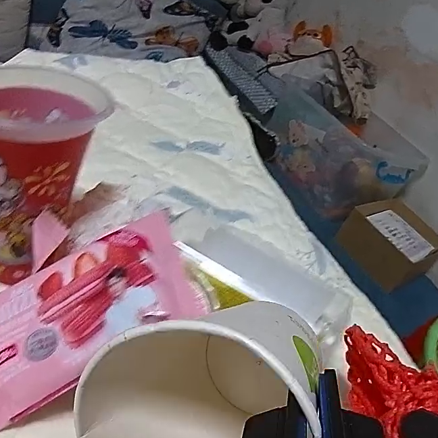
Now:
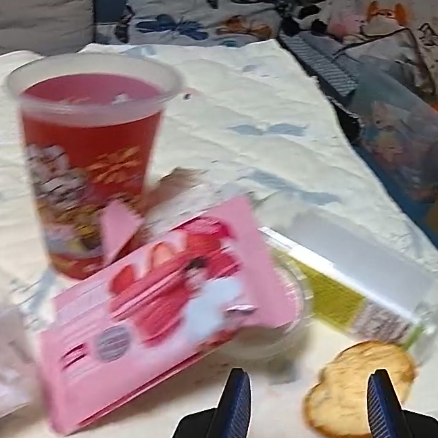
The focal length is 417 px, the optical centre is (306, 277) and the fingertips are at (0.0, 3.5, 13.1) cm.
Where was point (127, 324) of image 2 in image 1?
[54, 327]
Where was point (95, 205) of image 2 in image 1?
[27, 215]
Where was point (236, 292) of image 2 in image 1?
[151, 300]
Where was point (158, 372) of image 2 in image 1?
[81, 371]
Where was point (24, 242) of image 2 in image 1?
out of view
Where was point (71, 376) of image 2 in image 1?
[3, 374]
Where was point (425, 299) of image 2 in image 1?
[326, 312]
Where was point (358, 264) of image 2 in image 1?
[264, 278]
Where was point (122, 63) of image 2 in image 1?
[60, 81]
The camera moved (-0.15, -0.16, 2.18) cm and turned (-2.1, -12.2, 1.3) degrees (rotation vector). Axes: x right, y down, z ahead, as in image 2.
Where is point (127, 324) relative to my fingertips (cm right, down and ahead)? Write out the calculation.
Same point in image 1: (54, 327)
Lens distortion: too large to triangulate
Depth by eye ≈ 16.6 cm
Right of the camera ≈ -7.6 cm
Down from the camera ≈ 2.0 cm
Offset = (right, down, depth) - fingertips = (-7.6, 2.0, 16.6) - (0.0, 3.5, 13.1) = (-7.6, -1.5, 3.5) cm
Between the fingers? no
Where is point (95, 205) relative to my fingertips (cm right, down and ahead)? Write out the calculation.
Same point in image 1: (27, 215)
Lens distortion: too large to triangulate
Depth by eye ≈ 18.3 cm
Right of the camera ≈ -10.3 cm
Down from the camera ≈ -3.5 cm
Offset = (right, down, depth) - fingertips = (-10.3, -3.5, 18.3) - (0.0, 3.5, 13.1) = (-10.3, -7.0, 5.2) cm
Between the fingers? no
